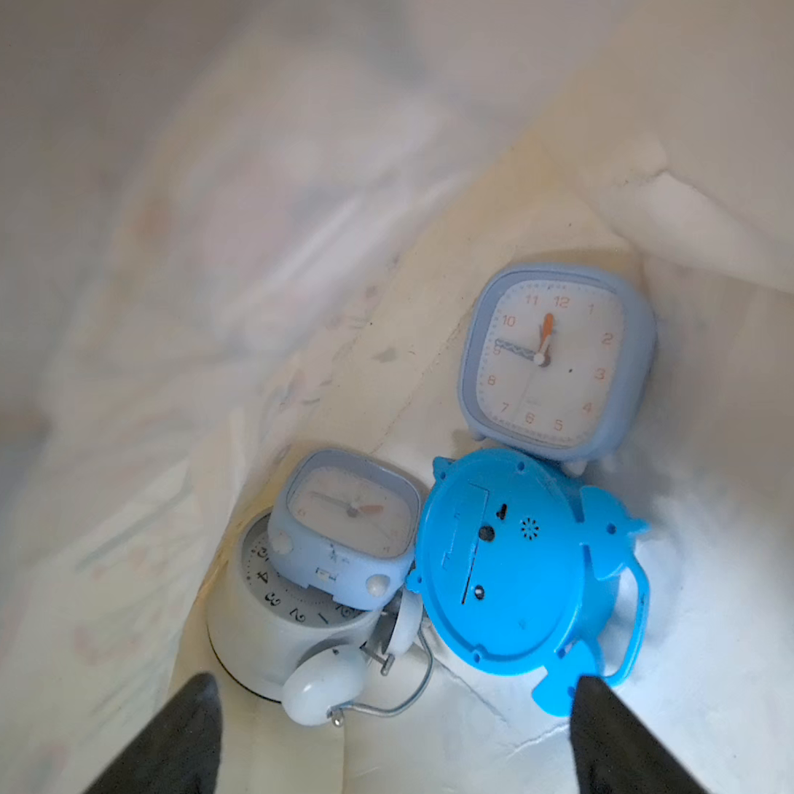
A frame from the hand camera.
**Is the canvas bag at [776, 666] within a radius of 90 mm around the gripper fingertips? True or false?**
False.

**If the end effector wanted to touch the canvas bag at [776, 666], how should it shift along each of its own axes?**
150 mm to the right, 77 mm down and 72 mm forward.

